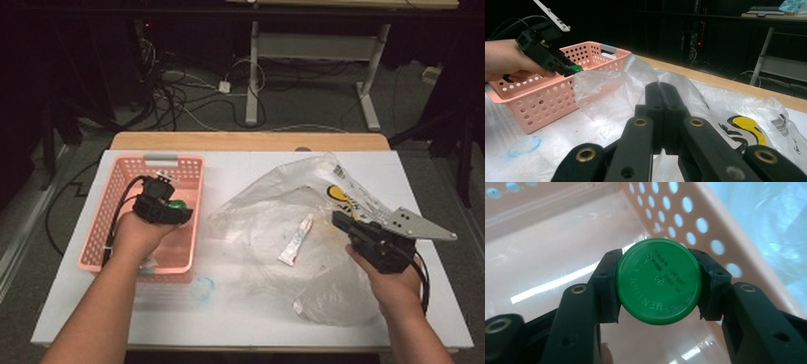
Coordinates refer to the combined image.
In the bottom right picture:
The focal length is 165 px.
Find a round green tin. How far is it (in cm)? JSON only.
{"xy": [659, 281], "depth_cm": 8.4}
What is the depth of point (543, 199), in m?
0.156
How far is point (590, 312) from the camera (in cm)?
6.2
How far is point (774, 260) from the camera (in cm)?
16.6
